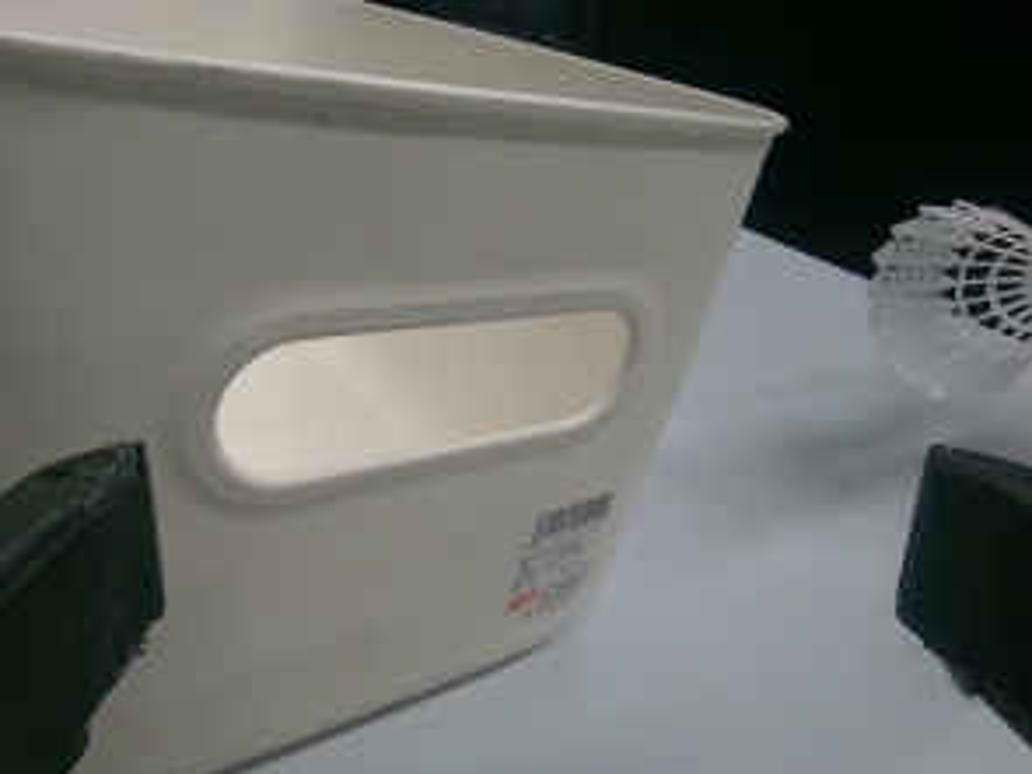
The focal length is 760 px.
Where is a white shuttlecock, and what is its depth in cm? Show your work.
Location: (977, 288)
Endpoints: (957, 398), (1013, 217)
Size in the image = √((1013 - 957)² + (398 - 217)²) = 189 px
Physical size ≈ 6.2 cm
Depth = focal length × physical size / size in the image = 760 × 6.2 / 189 = 24.9 cm
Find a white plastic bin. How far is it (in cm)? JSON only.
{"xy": [306, 239], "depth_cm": 11.6}
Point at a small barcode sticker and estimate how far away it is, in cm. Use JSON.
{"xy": [557, 558], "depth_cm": 20.1}
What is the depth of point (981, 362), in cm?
25.8
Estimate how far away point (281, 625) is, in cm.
15.8
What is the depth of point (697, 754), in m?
0.204
